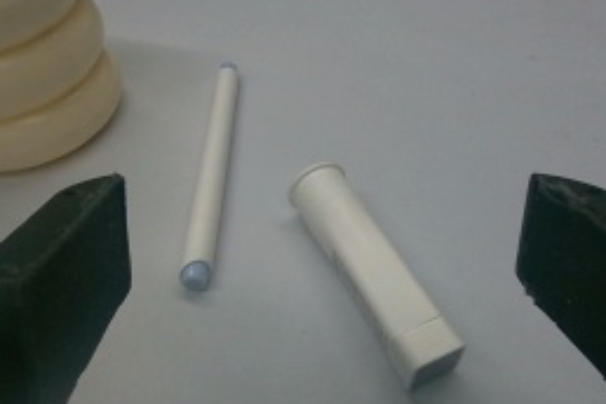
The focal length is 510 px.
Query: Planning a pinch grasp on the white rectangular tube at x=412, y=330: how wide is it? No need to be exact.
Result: Approx. 2 cm
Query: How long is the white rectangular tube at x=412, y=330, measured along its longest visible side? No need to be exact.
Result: Approx. 9 cm
